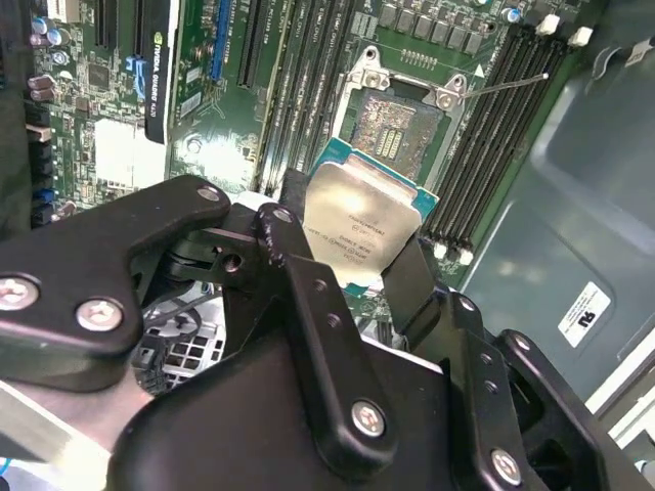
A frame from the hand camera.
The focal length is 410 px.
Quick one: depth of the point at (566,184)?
Roughly 229 mm.
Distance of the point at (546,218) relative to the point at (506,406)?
About 189 mm apart.
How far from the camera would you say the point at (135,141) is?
Approximately 255 mm.
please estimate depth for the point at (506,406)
82 mm.
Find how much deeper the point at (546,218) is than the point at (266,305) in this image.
Just about 146 mm.
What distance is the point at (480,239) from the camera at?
Somewhere near 298 mm.
